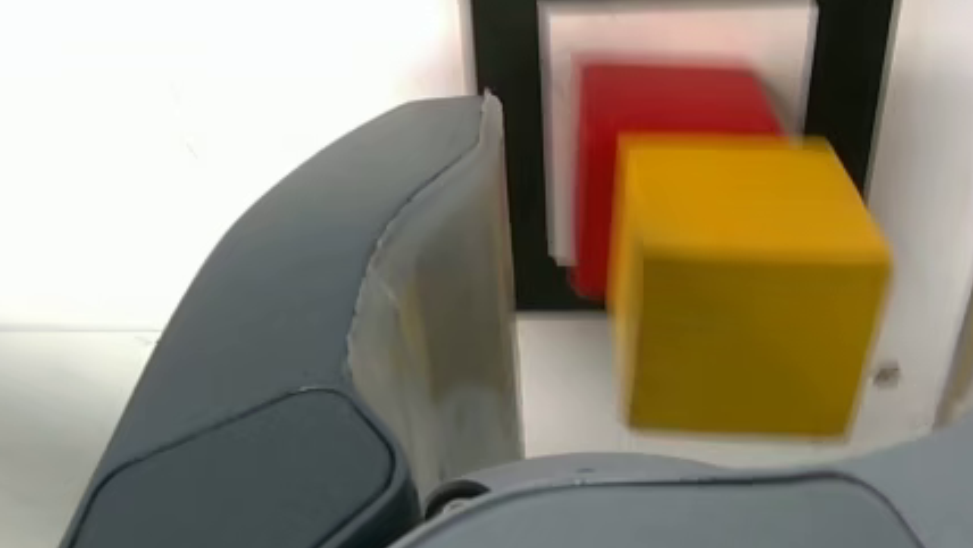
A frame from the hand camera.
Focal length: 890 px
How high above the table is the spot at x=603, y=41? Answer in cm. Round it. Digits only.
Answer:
0
